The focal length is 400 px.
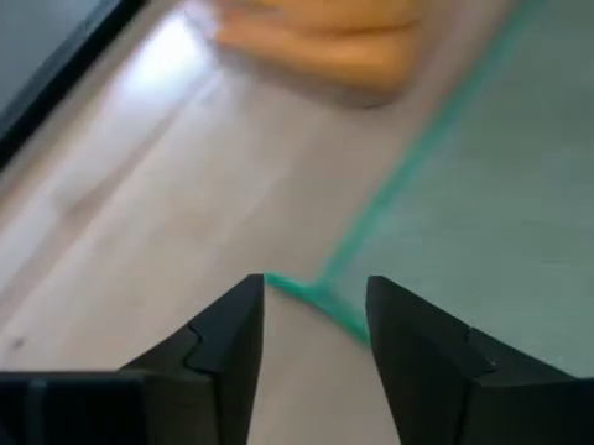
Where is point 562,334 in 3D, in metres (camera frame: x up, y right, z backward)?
(-0.048, 0.115, -0.175)

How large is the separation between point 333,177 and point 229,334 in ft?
0.544

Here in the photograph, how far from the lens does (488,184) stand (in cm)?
20.3

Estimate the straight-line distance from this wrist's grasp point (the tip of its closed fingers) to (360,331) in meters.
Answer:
0.096

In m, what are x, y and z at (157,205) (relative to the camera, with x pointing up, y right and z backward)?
(0.011, -0.088, -0.250)

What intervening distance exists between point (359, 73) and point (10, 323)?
0.265 meters

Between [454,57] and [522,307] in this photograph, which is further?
[454,57]

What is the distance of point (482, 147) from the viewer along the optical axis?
210 mm

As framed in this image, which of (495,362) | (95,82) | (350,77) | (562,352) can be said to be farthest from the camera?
(95,82)

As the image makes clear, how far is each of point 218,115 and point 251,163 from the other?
0.149ft

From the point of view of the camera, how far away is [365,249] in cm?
20.8

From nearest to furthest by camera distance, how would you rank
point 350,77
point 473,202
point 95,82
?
point 473,202 < point 350,77 < point 95,82

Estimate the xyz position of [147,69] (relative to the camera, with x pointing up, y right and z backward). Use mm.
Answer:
(112, -110, -291)

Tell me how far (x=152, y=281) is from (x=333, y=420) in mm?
127

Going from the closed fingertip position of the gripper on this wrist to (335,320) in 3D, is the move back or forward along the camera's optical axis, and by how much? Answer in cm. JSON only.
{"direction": "forward", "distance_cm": 9.1}

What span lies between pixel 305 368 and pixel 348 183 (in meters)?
0.100

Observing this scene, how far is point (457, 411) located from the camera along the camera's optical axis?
0.062 m

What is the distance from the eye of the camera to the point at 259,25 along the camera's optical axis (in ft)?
0.830

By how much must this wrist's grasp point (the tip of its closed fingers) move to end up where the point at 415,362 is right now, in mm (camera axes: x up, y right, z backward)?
(-6, 15, 34)

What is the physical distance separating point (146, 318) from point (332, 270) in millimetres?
111

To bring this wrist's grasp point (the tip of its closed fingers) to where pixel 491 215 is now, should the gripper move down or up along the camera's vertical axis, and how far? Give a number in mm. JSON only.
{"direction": "up", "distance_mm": 23}

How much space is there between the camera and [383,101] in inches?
9.18

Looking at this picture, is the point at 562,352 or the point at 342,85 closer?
the point at 562,352

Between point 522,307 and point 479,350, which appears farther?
point 522,307

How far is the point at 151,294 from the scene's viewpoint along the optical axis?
0.231 metres

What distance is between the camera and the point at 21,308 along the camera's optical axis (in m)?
0.251

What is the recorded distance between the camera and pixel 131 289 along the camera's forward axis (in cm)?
23.6
